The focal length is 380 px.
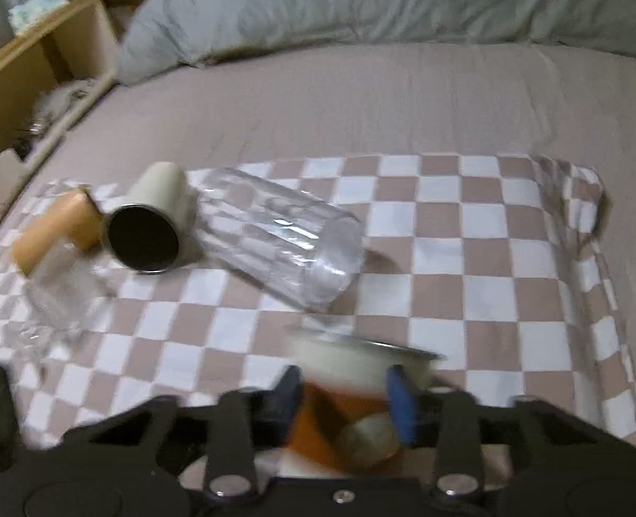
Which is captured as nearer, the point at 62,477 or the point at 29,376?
the point at 62,477

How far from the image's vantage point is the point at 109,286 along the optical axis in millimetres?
367

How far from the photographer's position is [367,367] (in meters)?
0.138

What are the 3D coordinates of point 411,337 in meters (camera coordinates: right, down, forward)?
(0.066, 0.056, 0.265)

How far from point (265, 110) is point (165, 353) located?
51.2cm

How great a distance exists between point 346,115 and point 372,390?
550mm

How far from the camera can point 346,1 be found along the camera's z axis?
742 mm

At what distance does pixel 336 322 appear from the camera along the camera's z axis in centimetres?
28.8

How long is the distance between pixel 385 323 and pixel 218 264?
6.54 inches

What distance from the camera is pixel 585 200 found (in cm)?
36.3

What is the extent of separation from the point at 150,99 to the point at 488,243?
859mm

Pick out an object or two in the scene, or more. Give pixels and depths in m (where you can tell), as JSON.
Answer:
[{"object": "clear ribbed tumbler", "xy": [287, 239]}, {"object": "cup", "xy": [355, 375], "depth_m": 0.139}, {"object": "tan cylinder", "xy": [52, 234]}, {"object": "clear glass", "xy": [63, 297]}, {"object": "cloth", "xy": [469, 281], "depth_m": 0.280}]

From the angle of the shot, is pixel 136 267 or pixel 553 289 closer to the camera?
pixel 553 289

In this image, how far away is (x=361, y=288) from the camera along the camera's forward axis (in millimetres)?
300

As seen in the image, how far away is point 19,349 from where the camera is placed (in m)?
0.353

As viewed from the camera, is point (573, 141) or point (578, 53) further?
point (578, 53)

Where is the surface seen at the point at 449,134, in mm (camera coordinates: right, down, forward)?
(187, -181, 524)

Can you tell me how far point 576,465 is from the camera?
0.051 m
